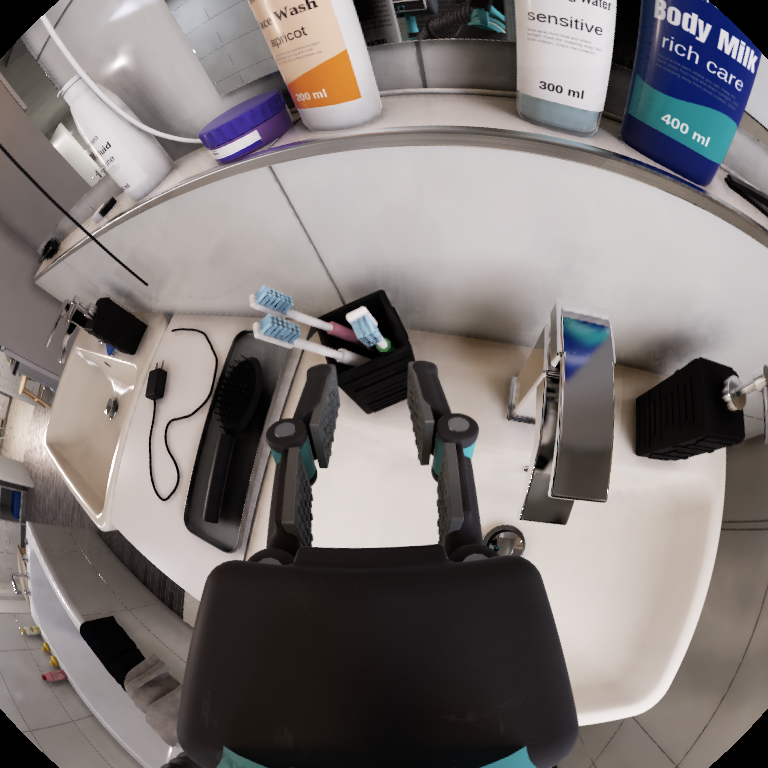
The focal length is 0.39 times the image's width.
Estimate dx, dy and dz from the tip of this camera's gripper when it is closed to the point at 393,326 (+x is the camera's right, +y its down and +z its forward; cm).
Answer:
(1.3, -5.6, 11.6)

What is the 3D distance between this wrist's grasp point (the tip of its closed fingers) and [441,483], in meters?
0.055

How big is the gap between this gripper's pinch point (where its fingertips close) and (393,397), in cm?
16.9

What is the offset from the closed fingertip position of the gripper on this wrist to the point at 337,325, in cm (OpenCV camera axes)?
(-3.5, -5.8, 11.8)

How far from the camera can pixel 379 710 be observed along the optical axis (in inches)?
1.04

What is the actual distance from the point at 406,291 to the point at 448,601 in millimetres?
276

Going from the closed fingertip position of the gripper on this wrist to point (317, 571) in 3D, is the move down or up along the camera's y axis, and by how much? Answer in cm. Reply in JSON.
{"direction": "down", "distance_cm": 2.8}

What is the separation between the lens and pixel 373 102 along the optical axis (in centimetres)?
13.0

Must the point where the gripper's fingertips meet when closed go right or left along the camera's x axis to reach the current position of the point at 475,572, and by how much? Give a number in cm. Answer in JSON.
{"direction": "right", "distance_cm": 2.2}

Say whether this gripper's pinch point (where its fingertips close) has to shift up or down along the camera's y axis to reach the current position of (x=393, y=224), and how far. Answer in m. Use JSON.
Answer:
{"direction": "up", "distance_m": 0.128}

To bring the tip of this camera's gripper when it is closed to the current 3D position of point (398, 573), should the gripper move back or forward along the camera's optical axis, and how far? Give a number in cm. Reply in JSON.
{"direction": "back", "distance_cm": 8.7}

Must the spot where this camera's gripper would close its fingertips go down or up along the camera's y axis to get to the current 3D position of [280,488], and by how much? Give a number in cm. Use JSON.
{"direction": "down", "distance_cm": 2.3}

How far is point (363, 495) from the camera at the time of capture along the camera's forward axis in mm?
375

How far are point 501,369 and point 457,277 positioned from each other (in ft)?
0.407

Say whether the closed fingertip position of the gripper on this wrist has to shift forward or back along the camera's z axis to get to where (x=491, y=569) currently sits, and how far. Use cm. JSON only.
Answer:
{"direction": "back", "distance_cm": 8.8}

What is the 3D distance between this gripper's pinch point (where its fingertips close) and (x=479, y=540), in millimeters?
79

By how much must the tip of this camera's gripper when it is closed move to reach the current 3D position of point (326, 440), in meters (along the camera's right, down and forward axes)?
(-0.017, 0.014, -0.022)

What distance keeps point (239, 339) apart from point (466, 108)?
403 millimetres

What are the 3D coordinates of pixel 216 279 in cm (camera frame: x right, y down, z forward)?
(-21.8, -13.6, 33.7)

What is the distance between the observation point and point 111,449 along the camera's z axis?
53.9cm
